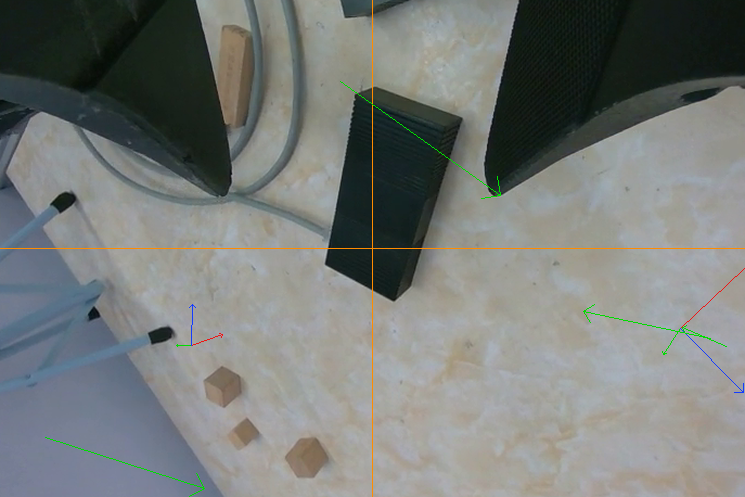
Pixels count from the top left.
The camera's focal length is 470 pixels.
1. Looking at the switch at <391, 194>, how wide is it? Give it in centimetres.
6.9 centimetres
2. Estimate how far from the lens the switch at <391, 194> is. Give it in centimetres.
31.9 centimetres
